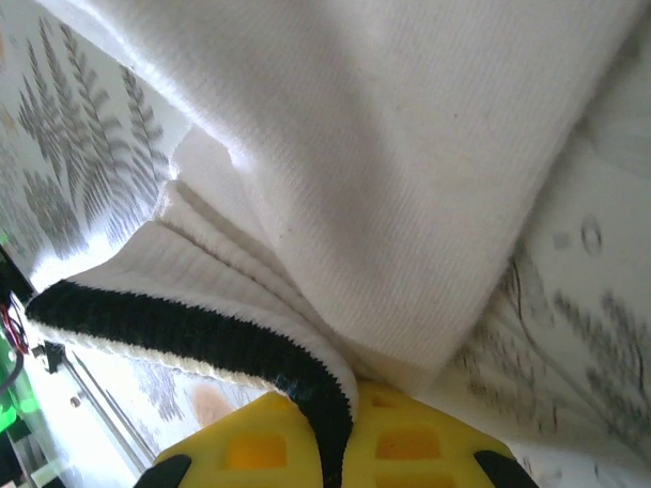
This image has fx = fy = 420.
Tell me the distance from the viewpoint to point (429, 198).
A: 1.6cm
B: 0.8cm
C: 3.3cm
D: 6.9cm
D
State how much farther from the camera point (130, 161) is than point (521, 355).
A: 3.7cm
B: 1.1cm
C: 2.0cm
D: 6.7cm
D
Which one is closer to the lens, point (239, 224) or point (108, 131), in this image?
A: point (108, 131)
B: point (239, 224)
B
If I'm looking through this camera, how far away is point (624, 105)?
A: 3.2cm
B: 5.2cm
B
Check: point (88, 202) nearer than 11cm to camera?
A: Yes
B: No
B
